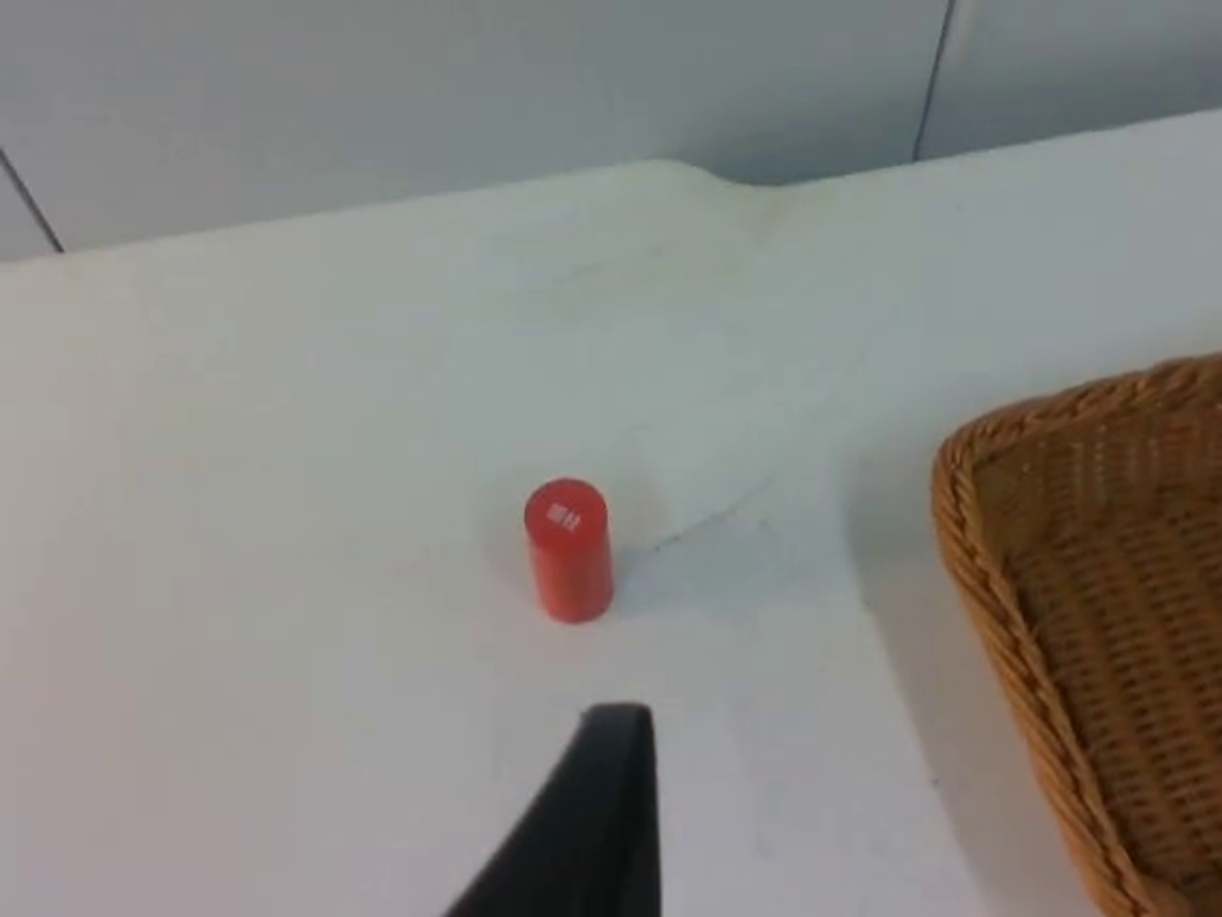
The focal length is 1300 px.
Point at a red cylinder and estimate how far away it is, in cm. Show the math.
Position in the image: (568, 549)
Edge pixels: (529, 557), (611, 544)
Span in the image = √((611 − 529)² + (557 − 544)²) = 83 px
Actual span ≈ 2.9 cm
Distance = focal length × actual span / span in the image = 1300 × 2.9 / 83 = 45.4 cm
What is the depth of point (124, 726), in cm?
47.4
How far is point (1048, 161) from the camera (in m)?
0.631
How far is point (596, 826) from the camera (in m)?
0.123
